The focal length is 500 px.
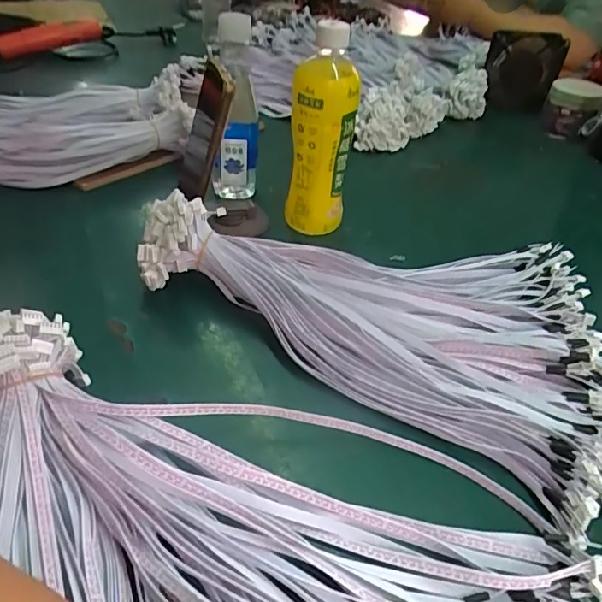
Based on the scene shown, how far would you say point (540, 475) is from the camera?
332mm

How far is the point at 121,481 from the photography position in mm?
286

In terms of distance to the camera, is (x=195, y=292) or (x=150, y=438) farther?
(x=195, y=292)

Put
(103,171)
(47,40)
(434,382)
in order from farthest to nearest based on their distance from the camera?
(47,40) → (103,171) → (434,382)

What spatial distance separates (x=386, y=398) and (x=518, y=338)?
0.431 ft

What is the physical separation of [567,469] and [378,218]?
1.105 ft

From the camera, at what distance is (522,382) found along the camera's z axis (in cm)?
38.7

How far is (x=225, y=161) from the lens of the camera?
1.876 feet

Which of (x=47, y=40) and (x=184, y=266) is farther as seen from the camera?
(x=47, y=40)

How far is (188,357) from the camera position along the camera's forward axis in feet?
1.350

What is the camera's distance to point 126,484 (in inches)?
11.22

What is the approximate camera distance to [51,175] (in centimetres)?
59.5

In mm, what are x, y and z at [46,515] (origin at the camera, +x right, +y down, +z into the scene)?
(-142, 119, 278)

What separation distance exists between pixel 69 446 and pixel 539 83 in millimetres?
886

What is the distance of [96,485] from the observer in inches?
11.42

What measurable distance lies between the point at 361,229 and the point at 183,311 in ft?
0.753

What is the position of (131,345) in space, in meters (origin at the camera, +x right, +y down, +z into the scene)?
(-0.143, 0.038, 0.419)

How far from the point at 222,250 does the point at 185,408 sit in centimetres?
16.8

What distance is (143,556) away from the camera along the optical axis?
10.62 inches

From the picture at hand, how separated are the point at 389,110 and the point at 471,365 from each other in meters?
0.442

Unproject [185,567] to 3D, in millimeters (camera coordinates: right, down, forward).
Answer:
(-61, 141, 263)

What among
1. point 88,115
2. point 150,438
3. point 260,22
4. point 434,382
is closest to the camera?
point 150,438

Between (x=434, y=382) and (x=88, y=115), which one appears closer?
(x=434, y=382)
